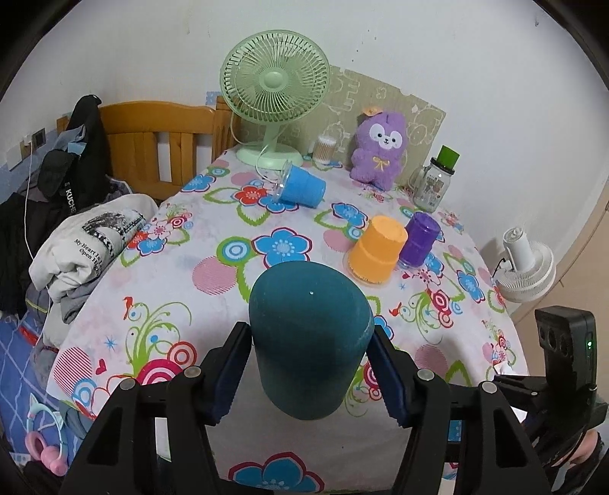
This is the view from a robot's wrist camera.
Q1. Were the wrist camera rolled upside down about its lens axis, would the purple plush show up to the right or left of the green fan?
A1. left

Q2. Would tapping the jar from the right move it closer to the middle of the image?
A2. yes

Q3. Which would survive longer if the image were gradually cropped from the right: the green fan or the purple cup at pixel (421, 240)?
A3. the green fan

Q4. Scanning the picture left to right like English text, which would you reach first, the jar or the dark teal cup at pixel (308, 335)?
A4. the dark teal cup

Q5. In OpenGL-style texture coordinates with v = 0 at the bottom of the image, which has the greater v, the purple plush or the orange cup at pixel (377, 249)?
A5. the purple plush

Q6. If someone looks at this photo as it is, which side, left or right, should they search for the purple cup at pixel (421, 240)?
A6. right

